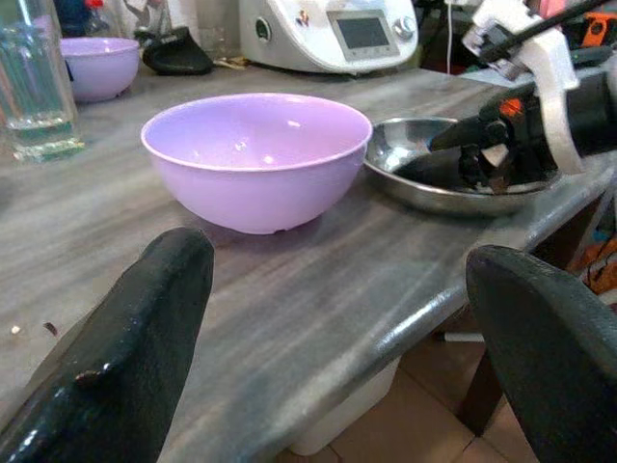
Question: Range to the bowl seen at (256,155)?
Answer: 30.5 cm

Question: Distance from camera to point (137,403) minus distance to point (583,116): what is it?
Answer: -15.1 cm

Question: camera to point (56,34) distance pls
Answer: 33.0 cm

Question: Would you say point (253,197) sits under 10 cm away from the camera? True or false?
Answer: False

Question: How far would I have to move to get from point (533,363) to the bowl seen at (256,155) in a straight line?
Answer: 26.1 cm

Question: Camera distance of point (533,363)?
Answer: 7.4 cm

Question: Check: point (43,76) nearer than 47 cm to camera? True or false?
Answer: True

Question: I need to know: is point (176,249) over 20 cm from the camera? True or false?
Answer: False

